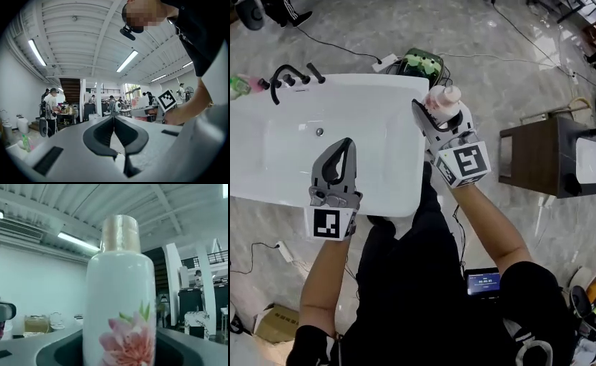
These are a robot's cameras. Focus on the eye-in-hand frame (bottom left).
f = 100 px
How far is the spot at pixel (91, 246) from me, looking through this camera, in m? No need to be exact.
Approximately 2.5 m.
How far is the spot at pixel (156, 207) from me, looking through this camera, in m? No need to be exact.
Approximately 1.7 m.
How far is the spot at pixel (35, 271) from me, looking through this camera, in m? No need to be exact.
Approximately 2.6 m.
How far is the spot at pixel (25, 271) from me, looking through this camera, in m? No need to be exact.
Approximately 2.4 m.
How far is the spot at pixel (143, 234) from me, looking through this camera, in m? No need to be exact.
Approximately 2.6 m.
How far is the spot at pixel (188, 262) from me, looking through this camera, in m? No need to be exact.
Approximately 6.4 m.
Find the distance between the spot at pixel (91, 246) and the spot at pixel (25, 271). (Unit: m) No need to be exact.
Approximately 2.0 m.
4 m — is the spot at pixel (157, 226) closer than that to the camera? (Y/N)
Y.
